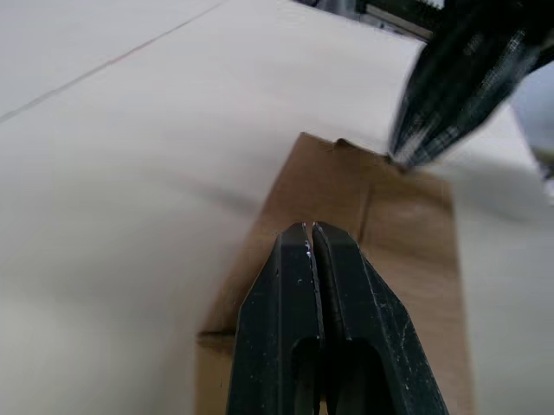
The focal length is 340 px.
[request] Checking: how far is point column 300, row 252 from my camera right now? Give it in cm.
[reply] 7.3 cm
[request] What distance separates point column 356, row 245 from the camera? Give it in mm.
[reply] 74 mm
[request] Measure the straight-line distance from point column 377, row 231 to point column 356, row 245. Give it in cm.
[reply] 4.6 cm
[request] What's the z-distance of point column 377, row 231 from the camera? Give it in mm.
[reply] 117 mm
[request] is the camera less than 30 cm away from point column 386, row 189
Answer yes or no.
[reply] yes
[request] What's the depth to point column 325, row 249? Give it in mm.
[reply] 75 mm
